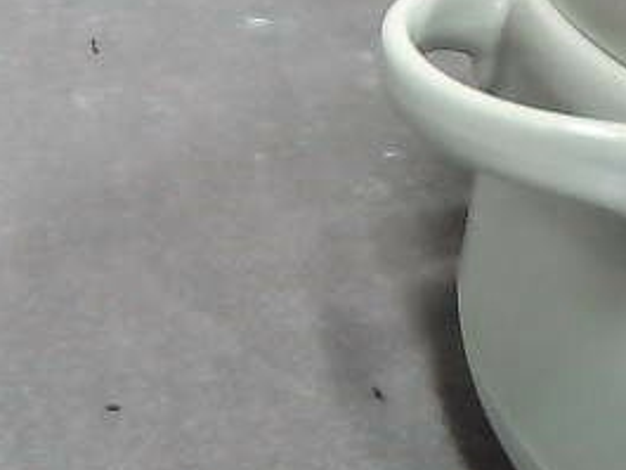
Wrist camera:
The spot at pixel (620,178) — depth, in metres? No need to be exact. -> I'd estimate 0.17 m.
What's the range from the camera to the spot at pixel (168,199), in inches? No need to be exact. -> Somewhere near 15 in.
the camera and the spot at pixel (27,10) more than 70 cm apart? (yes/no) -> No
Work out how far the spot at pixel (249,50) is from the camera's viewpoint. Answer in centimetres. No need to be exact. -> 48 cm.
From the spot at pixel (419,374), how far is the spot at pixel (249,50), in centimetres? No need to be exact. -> About 22 cm, straight-line.
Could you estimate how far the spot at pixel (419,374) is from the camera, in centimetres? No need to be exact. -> Roughly 30 cm from the viewpoint.
